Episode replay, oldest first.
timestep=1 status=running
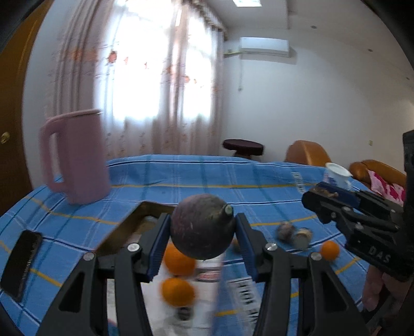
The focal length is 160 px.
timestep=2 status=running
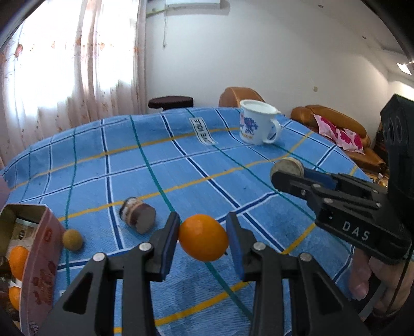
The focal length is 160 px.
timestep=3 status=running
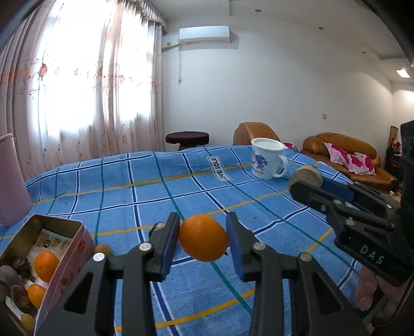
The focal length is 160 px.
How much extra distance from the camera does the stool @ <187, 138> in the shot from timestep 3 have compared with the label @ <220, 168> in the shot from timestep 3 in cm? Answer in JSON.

{"estimate_cm": 157.3}

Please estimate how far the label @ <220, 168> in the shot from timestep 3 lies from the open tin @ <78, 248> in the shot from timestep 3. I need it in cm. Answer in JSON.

{"estimate_cm": 38.1}

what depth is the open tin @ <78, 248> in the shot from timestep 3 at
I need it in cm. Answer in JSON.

{"estimate_cm": 13.8}

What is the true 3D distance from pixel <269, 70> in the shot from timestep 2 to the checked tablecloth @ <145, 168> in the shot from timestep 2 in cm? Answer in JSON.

{"estimate_cm": 254.3}

